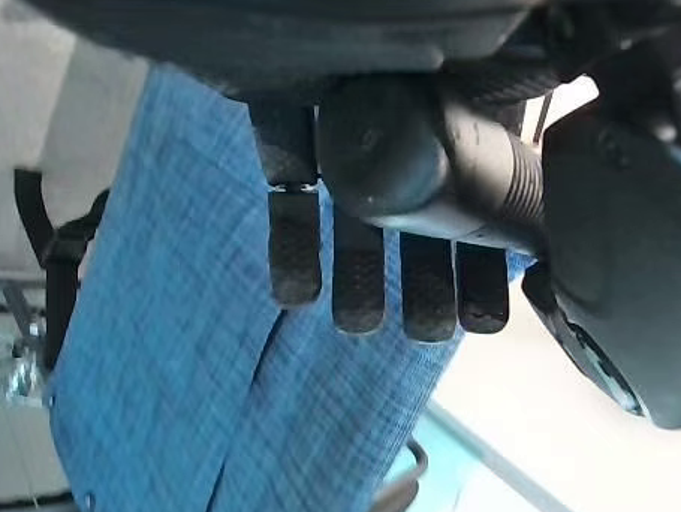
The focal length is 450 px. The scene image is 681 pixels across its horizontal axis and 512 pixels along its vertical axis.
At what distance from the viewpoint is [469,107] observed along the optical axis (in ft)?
0.254

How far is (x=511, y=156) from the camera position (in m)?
0.088

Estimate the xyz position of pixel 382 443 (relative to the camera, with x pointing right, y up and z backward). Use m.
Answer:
(0.023, -0.100, -0.240)

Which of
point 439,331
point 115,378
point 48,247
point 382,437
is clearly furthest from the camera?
point 48,247

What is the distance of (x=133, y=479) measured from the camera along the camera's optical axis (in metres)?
0.407

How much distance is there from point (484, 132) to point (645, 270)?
0.121 ft

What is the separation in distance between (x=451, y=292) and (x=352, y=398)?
14.1 cm

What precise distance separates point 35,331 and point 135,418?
374 millimetres

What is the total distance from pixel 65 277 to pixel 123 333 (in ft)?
0.913

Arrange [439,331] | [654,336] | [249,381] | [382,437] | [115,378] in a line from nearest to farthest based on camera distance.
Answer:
[654,336] < [439,331] < [382,437] < [249,381] < [115,378]

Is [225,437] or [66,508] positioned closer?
[225,437]

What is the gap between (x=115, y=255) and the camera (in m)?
0.475

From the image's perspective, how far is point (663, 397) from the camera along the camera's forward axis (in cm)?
6.9

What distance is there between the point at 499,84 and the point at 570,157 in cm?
2.0

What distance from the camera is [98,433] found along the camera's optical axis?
1.522ft

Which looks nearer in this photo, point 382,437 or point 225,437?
point 382,437

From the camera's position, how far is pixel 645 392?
0.072 meters

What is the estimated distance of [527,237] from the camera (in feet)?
0.322

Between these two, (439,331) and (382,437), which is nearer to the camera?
(439,331)

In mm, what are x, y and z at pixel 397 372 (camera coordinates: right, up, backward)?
(31, -62, -240)

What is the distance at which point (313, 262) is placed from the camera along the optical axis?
0.482 ft

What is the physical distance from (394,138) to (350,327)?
0.081m

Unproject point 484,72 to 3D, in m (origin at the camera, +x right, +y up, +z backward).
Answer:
(0.024, 0.030, -0.072)
